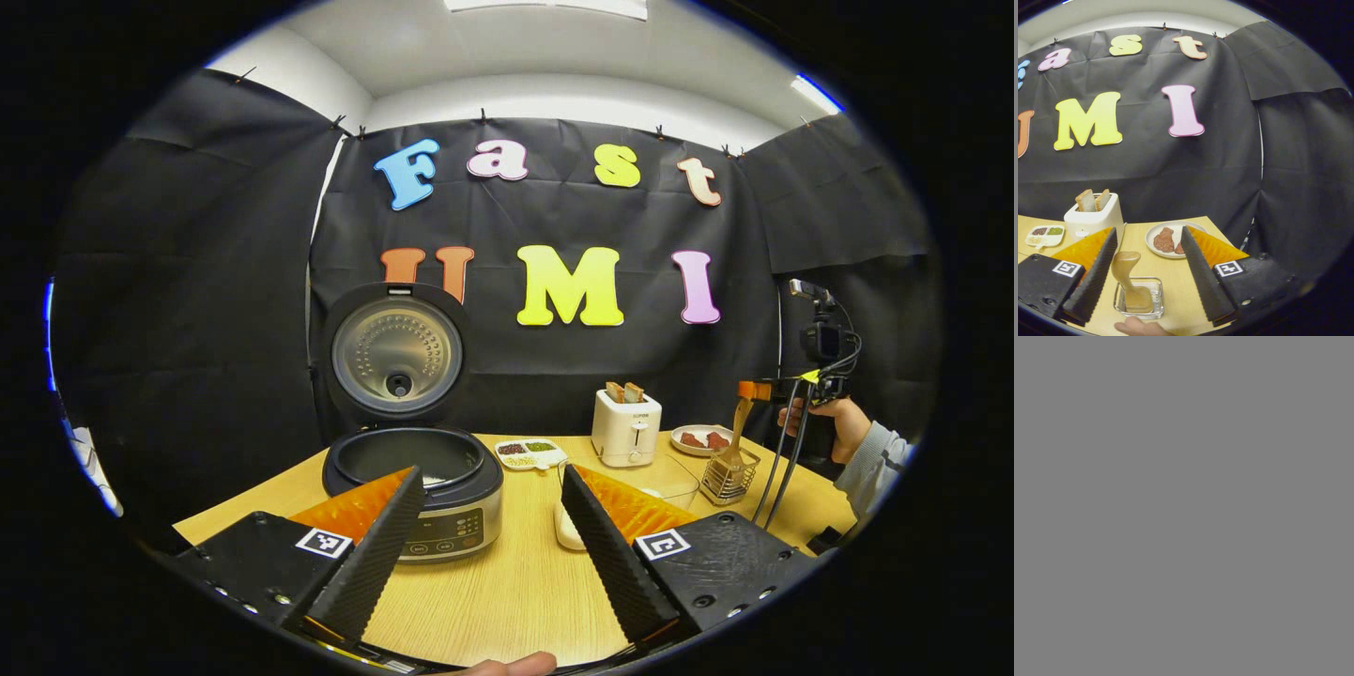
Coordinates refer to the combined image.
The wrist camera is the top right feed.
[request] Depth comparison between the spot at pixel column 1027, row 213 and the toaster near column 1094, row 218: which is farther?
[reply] the spot at pixel column 1027, row 213
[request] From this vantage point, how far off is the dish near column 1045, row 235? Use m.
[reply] 0.31 m
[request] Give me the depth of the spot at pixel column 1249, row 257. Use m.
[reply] 0.08 m
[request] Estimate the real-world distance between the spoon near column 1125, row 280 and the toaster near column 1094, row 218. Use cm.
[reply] 24 cm
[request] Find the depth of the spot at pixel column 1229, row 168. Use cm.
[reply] 74 cm
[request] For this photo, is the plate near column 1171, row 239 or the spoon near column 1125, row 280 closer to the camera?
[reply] the spoon
